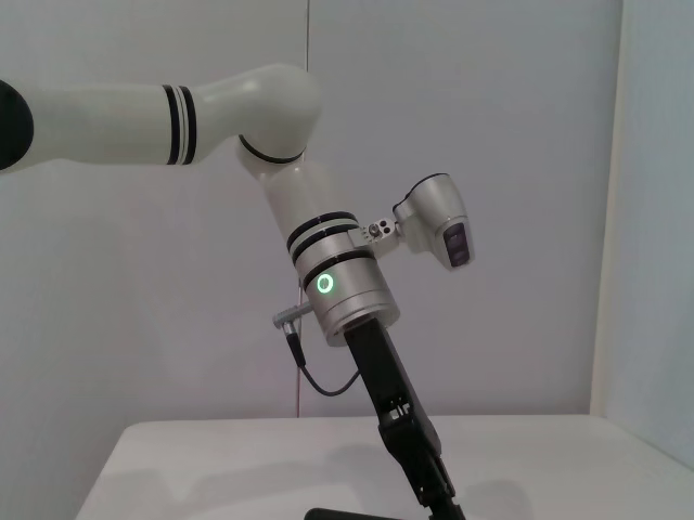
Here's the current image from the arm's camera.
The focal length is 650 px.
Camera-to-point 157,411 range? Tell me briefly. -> About 70.5 cm.
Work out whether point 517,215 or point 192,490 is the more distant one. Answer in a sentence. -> Point 517,215, it's more distant.
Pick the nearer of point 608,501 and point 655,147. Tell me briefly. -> Point 608,501, it seems.
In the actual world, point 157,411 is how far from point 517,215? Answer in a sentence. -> They're about 44.7 cm apart.
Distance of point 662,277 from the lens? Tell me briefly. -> 69.0 cm or so.
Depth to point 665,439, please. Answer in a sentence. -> I'd estimate 67.9 cm.
